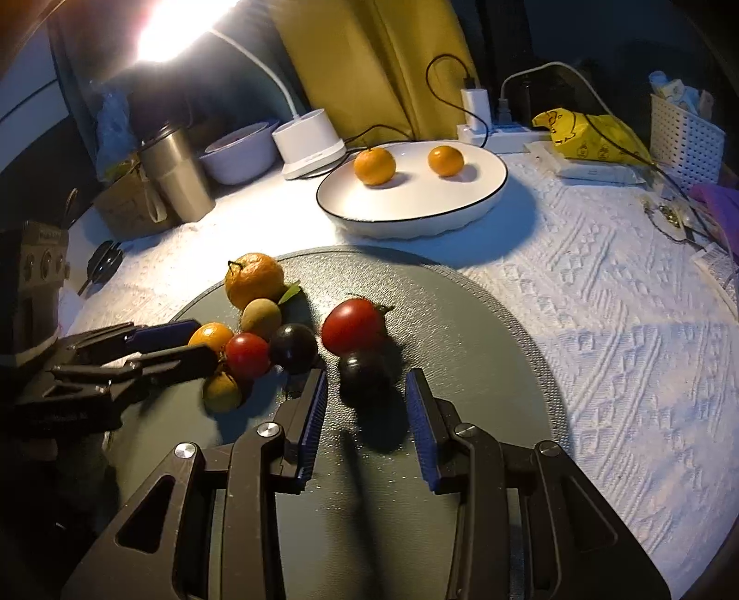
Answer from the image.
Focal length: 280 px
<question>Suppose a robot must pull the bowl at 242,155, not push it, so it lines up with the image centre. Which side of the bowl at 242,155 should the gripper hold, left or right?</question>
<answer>Right</answer>
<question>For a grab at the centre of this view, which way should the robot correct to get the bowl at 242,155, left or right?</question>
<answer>Left</answer>
